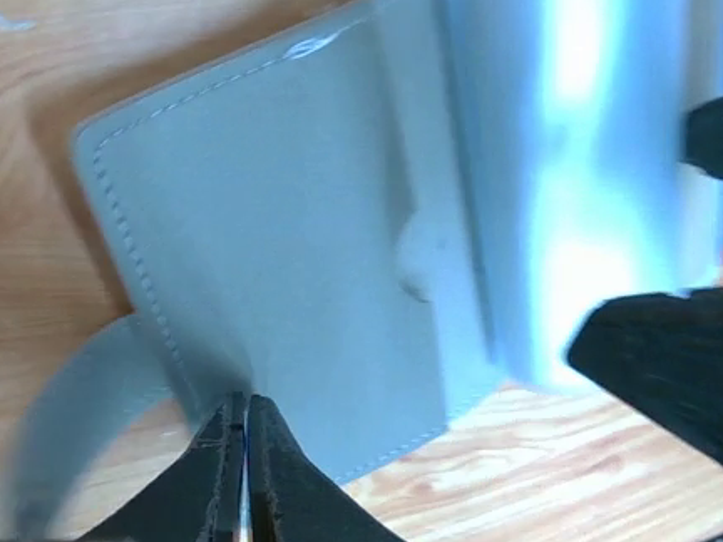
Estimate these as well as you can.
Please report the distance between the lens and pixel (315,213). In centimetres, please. 14.7 cm
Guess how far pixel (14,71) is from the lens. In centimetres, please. 11.2 cm
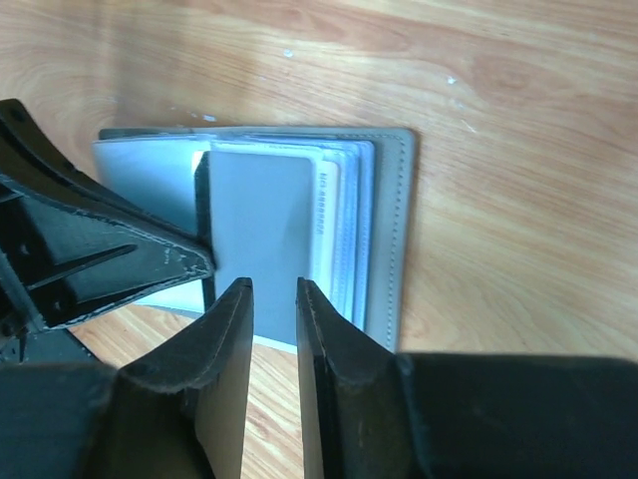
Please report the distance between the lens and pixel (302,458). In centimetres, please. 22.9 cm
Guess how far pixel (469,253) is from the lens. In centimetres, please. 16.2 cm
